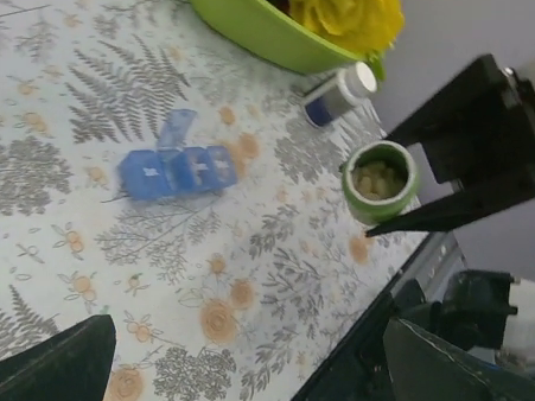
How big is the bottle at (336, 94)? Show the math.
True size ≈ 9.3 cm
Endpoints: (306, 115), (371, 72)
Size in pixels = √((371 − 306)² + (115 − 72)²) = 78 px
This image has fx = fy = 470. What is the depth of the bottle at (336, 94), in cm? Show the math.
Depth = focal length × true size ÷ size in pixels = 470 × 9.3 ÷ 78 = 56.0 cm
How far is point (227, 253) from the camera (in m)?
0.449
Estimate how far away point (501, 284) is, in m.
0.513
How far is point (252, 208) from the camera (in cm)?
49.0
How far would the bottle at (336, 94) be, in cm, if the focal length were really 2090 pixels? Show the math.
Depth = focal length × true size ÷ size in pixels = 2090 × 9.3 ÷ 78 = 249.2 cm
